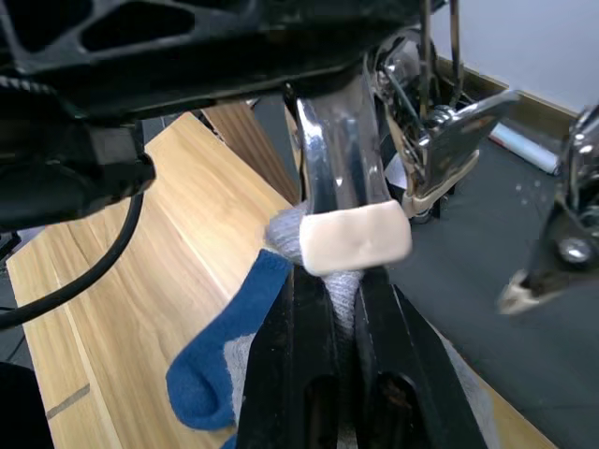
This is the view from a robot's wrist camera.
distance camera to the point at x=92, y=311	14.6 inches
3D dist the point at x=224, y=278 to the point at x=92, y=311	5.8 inches
distance camera to the point at x=22, y=267	17.1 inches
nearer of the point at x=105, y=301 and the point at x=256, y=137	The point at x=105, y=301
